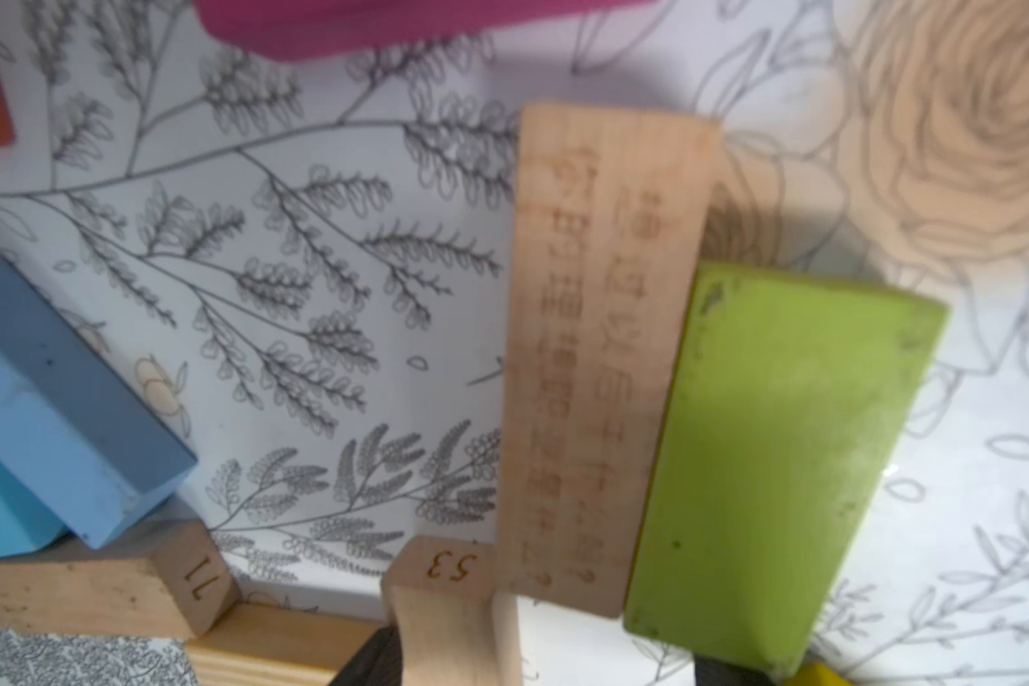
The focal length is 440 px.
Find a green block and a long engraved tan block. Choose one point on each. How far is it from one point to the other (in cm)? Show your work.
Green block: at (772, 465), depth ~ 6.2 cm
Long engraved tan block: at (594, 355), depth ~ 6.3 cm
Offset in the image plane ~ 2.9 cm
Depth offset = 6.3 - 6.2 = 0.1 cm
Straight-line distance = sqrt(offset in the image plane**2 + depth offset**2) = sqrt(2.9**2 + 0.1**2) = 2.9 cm
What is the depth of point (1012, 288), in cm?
6.1
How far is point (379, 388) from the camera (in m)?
0.09
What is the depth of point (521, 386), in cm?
6.8
